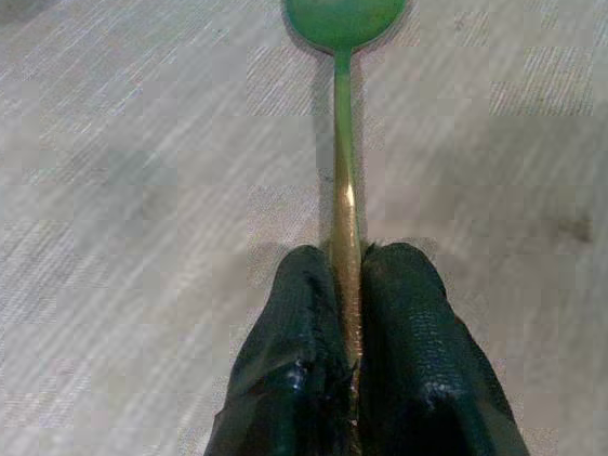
[request] What's the range from the camera to the green spoon at (344, 42)?
[reply] 12.8 cm
[request] Can you tell me which is farther away, the point at (420, 277) or the point at (24, 222)?
[reply] The point at (24, 222)
[request] Determine whether the point at (43, 60) is positioned farther from the camera than the point at (486, 132). (yes/no)
[reply] Yes
[request] Could you work out the distance between the point at (30, 252) and the green spoon at (344, 42)?
[reply] 10.3 cm
[request] How far from the camera would you say the point at (605, 94) is?
[reply] 11.8 cm
[request] Give the 3D distance separating the point at (605, 94) and the point at (205, 406).
[reply] 13.1 cm
[request] how far away is the point at (205, 406) from the camera in this shot
[reply] 9.6 cm
[request] In this picture, how far from the camera is the point at (30, 252)?
[reply] 11.4 cm
